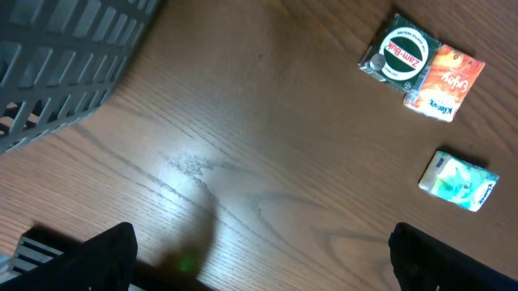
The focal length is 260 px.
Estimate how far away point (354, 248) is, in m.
0.368
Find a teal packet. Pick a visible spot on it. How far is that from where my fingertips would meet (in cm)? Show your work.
Where the fingertips would meet: at (258, 239), depth ≈ 9.5 cm
Teal packet: at (456, 181), depth ≈ 31.8 cm
Forward = object depth − fingertip depth = 31.8 − 9.5 = 22.3 cm
Right of the fingertips ≈ 23.9 cm
Down from the fingertips ≈ 0.9 cm
Distance = √(forward² + right² + down²) = √(22.3² + 23.9² + 0.9²) = 32.7 cm
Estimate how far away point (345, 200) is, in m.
0.351
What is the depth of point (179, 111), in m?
0.318
